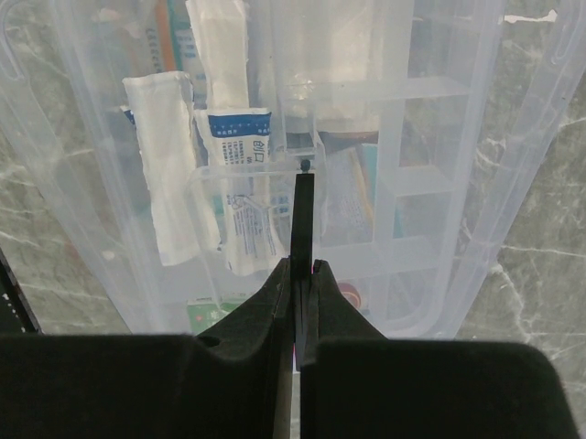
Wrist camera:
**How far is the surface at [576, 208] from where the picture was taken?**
The surface at [576, 208] sits about 36.4 cm away.

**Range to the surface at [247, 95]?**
16.3 cm, roughly.

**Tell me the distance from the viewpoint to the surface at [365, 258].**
Estimated at 20.2 cm.

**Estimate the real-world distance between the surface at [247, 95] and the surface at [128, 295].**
My estimate is 25.7 cm.

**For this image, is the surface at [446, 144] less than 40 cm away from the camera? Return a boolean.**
True

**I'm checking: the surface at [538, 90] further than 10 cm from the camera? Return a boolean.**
True

